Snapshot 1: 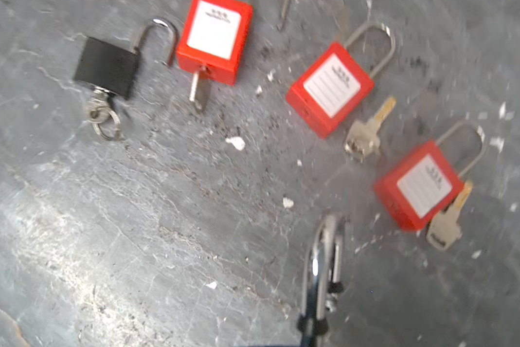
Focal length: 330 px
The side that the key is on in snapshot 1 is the right.
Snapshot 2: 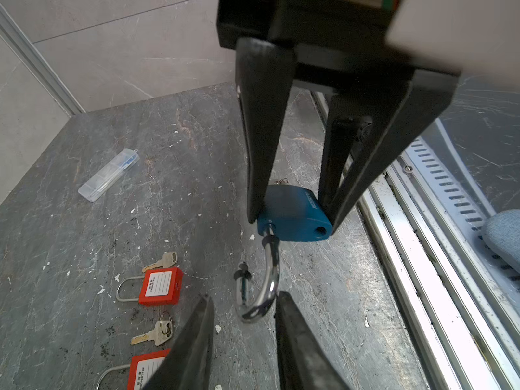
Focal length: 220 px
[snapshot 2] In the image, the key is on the left.
